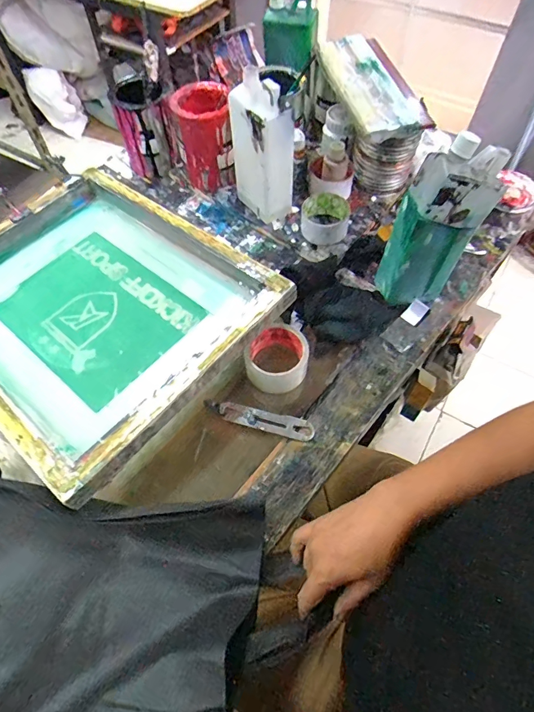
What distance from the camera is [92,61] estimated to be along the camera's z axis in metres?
2.102

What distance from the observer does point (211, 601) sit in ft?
1.533

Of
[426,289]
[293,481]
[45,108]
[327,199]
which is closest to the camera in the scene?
[293,481]

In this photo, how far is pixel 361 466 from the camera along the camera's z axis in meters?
0.735

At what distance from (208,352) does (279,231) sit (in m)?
0.323

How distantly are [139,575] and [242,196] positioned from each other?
62.8cm

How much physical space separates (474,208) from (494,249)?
0.270 m

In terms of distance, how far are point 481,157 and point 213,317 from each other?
399mm

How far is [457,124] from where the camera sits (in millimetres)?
2292

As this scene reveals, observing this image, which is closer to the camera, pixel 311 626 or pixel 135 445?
pixel 311 626

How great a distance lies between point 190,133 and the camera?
71.3 cm

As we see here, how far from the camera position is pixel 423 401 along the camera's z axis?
740 mm

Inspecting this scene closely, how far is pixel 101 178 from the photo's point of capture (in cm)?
76.5

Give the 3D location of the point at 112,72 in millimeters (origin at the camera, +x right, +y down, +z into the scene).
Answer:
(-714, -1310, 1903)

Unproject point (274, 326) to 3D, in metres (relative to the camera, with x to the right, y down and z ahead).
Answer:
(0.011, -0.044, 0.619)

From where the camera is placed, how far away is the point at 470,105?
2075mm

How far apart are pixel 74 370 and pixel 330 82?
2.092 feet

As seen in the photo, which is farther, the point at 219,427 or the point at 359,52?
the point at 359,52

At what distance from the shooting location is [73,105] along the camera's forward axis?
220.7 cm

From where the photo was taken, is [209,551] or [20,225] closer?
[209,551]

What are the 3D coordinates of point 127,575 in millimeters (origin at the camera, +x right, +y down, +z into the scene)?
(-163, 256, 480)

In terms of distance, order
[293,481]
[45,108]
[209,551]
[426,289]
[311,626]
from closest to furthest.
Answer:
[311,626] < [209,551] < [293,481] < [426,289] < [45,108]

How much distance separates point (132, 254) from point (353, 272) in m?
0.387
